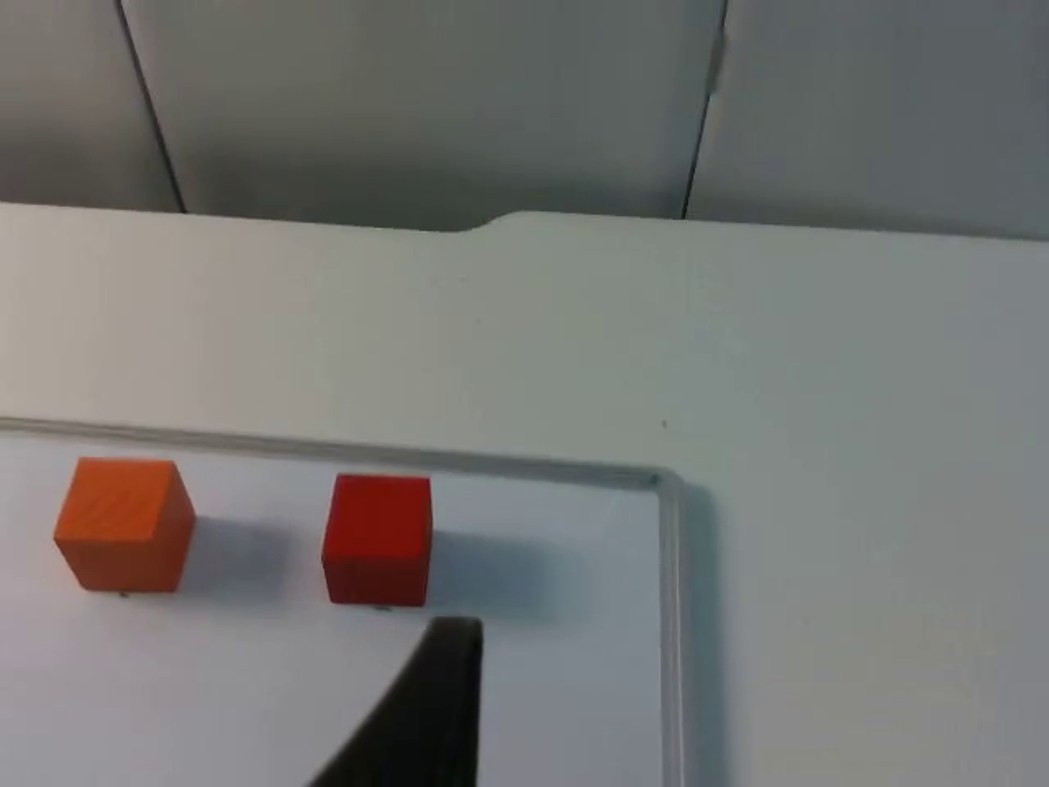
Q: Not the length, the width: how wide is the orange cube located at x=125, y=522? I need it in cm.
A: 7 centimeters
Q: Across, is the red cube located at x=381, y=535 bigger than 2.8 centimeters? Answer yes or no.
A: yes
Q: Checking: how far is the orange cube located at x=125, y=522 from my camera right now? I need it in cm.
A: 50 centimeters
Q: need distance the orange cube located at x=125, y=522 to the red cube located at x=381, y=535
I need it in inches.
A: 5 inches
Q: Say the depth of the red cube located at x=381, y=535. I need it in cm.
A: 50 centimeters
